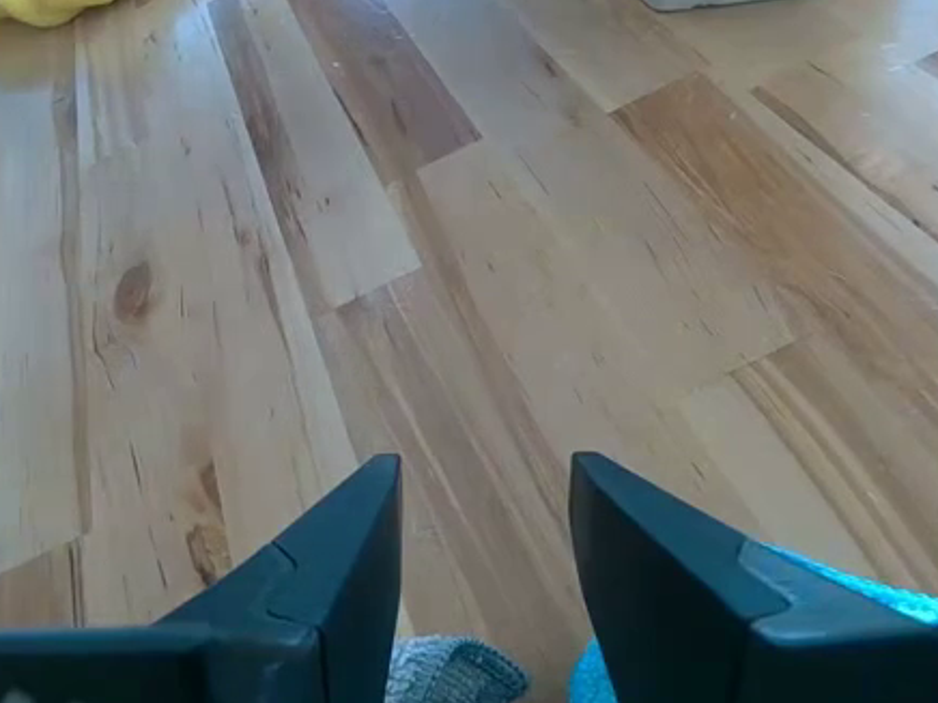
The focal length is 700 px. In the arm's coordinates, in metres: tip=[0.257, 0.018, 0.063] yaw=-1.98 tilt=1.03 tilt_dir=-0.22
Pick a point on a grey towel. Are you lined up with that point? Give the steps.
Grey towel: at (455, 682)
Going straight down, the gripper lands at: (565, 620)
Offset right in the picture: about -0.022 m
Offset up in the picture: about -0.016 m
Picture right, in the arm's axes = (cos(yaw), sin(yaw)) = (cos(-1.98), sin(-1.98)) = (-0.398, -0.917)
Picture up, in the arm's axes = (-sin(yaw), cos(yaw)) = (0.917, -0.398)
Move = offset right * picture right + offset up * picture up = -0.022 * (-0.398, -0.917) + (-0.016) * (0.917, -0.398) = (-0.006, 0.027) m
Goal = tip + move = (0.257, 0.018) + (-0.006, 0.027) = (0.251, 0.045) m
Length of the move = sqrt((-0.006)^2 + 0.027^2) = 0.028 m
Lined up (within 0.02 m)? 0.028 >= 0.02, so no
